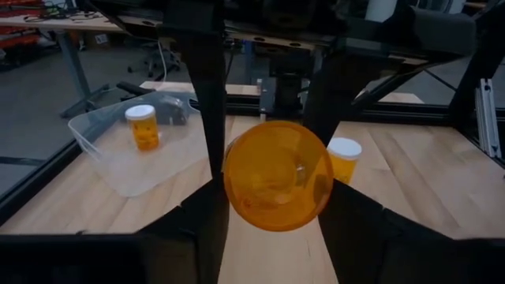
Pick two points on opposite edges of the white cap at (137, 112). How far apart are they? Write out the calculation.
Real size ≈ 4.7 cm
Endpoints: (125, 112), (155, 112)
Apparent size = 155 - 125 = 30 px
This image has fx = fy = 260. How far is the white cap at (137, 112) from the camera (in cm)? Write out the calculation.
Depth = focal length · real size / apparent size = 260 · 4.7 / 30 = 40.7 cm
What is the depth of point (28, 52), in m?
3.75
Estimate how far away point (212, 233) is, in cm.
7.5
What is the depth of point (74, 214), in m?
0.33
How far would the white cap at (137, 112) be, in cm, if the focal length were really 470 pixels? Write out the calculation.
Depth = focal length · real size / apparent size = 470 · 4.7 / 30 = 73.6 cm
